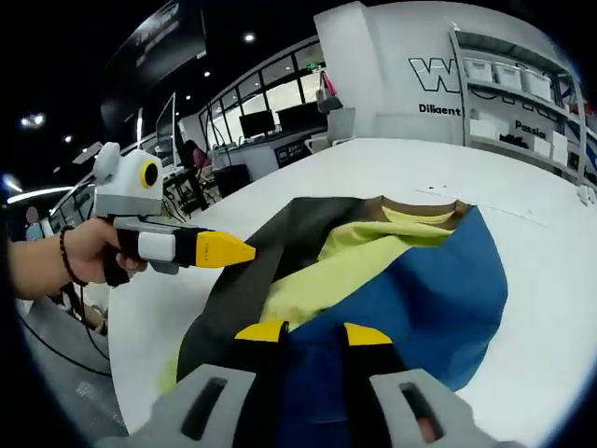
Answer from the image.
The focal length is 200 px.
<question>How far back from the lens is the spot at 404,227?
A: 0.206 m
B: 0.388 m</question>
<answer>A</answer>
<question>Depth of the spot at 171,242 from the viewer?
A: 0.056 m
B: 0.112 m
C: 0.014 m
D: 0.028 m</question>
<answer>B</answer>
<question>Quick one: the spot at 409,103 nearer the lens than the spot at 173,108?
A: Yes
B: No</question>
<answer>B</answer>
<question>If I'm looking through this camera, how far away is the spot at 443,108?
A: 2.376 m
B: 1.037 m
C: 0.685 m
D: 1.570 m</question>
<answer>D</answer>
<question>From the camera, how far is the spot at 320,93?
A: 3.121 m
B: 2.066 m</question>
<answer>B</answer>
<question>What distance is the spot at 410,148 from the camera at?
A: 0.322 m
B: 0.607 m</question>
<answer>B</answer>
